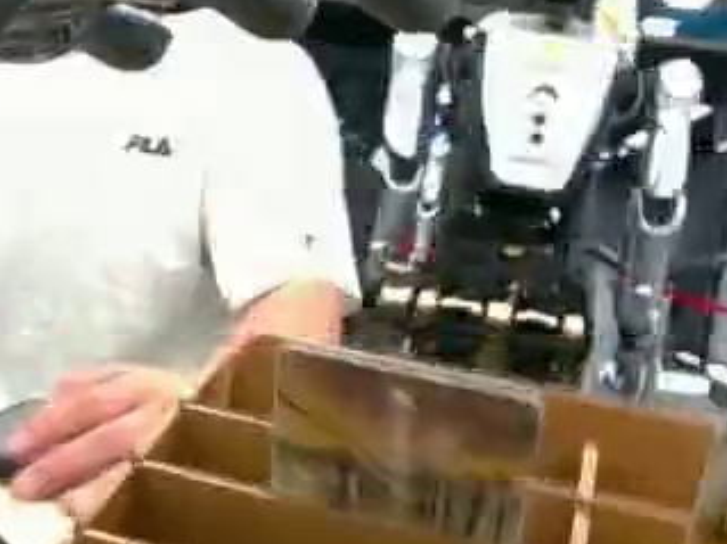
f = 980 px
In this picture, how far from the camera is the surface at (372, 533)?
(A) 18.5cm (B) 30.8cm
-> A
what is distance of the surface at (436, 529) to the camera
(A) 18.3cm (B) 11.8cm
-> A
What is the depth value of the surface at (365, 424)?
(A) 5.6cm (B) 10.1cm (C) 18.1cm
-> C
Any idea how far the surface at (372, 533) is from the surface at (276, 504)?
-> 1.9cm
Find the distance between the surface at (477, 476) and the camera.
(A) 166.1cm (B) 37.7cm (C) 18.0cm (D) 79.2cm
-> C
how far away is the surface at (276, 504) from the camera in this shot
(A) 8.9cm (B) 18.8cm
-> B
Along the viewing direction, how far away is the surface at (502, 495)?
(A) 5.8cm (B) 18.0cm (C) 10.2cm (D) 3.3cm
-> B
